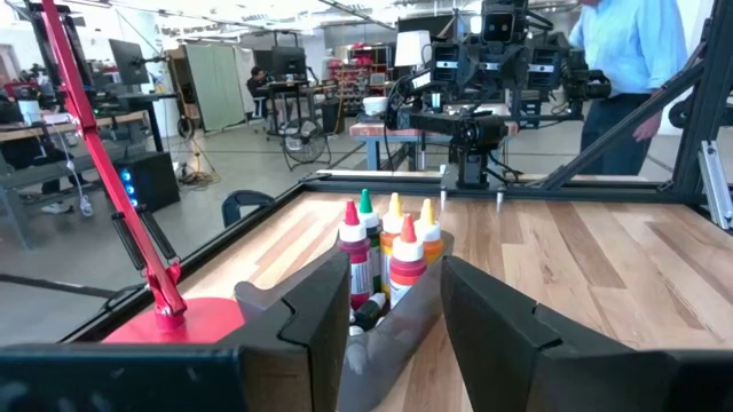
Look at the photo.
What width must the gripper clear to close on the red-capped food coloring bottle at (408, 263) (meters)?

0.03 meters

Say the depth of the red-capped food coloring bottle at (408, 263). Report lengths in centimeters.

34 centimeters

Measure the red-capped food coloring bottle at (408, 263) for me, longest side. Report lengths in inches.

3 inches

